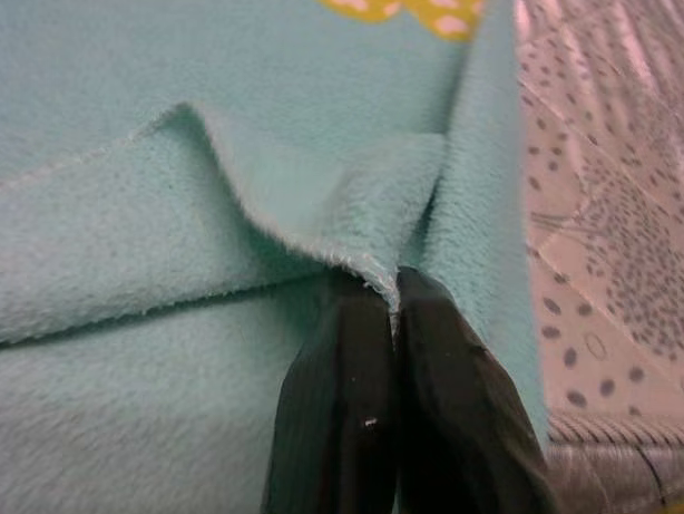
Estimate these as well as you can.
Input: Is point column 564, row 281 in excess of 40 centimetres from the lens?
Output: No.
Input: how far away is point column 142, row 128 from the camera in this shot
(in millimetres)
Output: It's 156 millimetres away.
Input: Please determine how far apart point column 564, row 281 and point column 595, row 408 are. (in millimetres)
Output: Around 53 millimetres, point to point.
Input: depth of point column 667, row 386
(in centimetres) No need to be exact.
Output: It's about 18 centimetres away.
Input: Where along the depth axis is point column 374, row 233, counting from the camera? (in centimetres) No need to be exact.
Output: It's about 9 centimetres away.
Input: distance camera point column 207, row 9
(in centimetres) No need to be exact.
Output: I'd estimate 20 centimetres.
